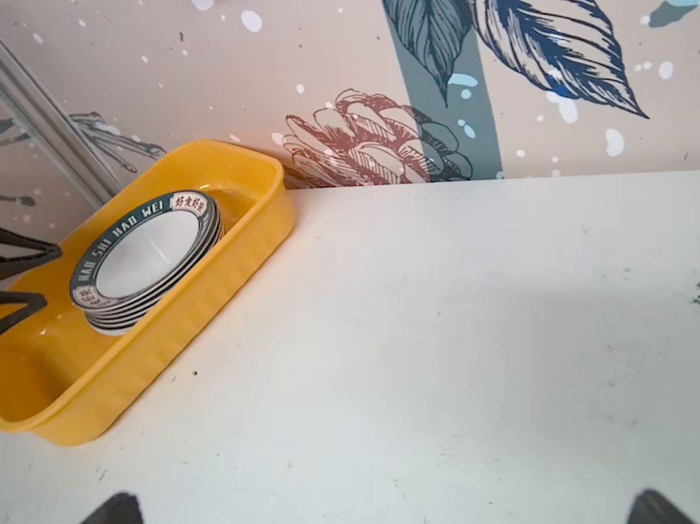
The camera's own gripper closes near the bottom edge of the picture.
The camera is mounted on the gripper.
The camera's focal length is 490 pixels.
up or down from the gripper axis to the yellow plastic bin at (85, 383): Down.
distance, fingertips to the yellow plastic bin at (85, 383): 0.426 m.
